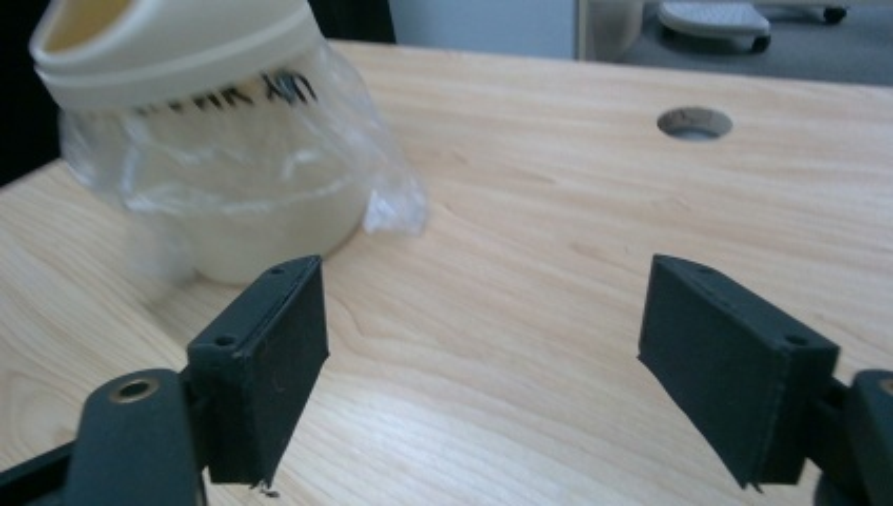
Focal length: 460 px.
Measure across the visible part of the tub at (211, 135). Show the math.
Physical span ≈ 15.8 cm
Opposite edges: (69, 165), (360, 80)
Apparent span = √((360 − 69)² + (165 − 80)²) = 303 px
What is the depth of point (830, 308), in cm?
20.6
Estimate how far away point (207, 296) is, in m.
0.285
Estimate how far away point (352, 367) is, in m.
0.228
